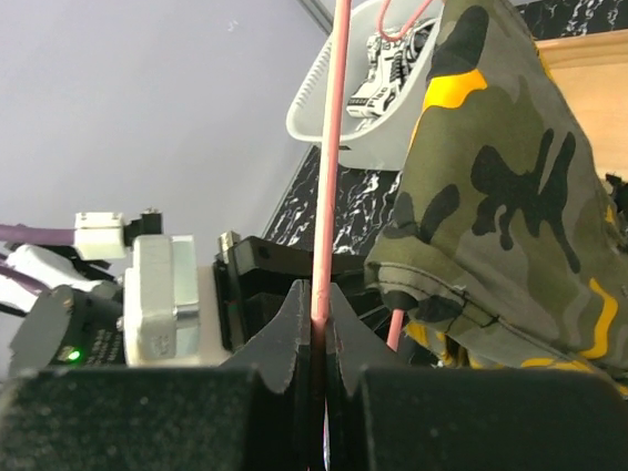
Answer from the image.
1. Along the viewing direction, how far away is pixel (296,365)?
3.0 inches
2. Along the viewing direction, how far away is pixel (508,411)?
1.2 inches
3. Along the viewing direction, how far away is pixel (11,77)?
28.0 inches
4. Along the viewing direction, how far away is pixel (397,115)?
26.6 inches
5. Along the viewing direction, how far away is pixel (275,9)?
39.1 inches
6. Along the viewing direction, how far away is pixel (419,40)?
29.0 inches
